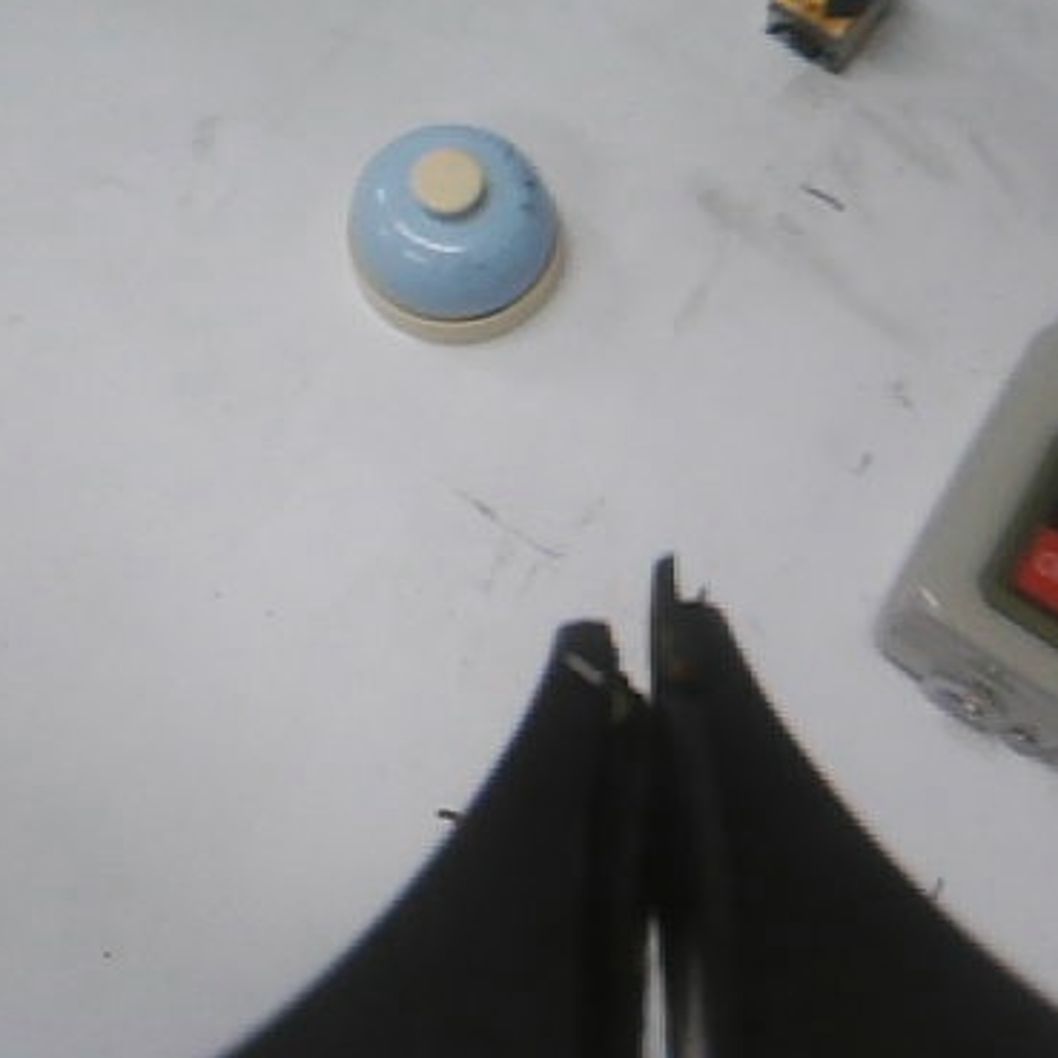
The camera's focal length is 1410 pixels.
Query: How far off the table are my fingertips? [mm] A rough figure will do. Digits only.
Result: 260
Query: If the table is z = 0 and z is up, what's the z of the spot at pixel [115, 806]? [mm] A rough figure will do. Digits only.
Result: 0
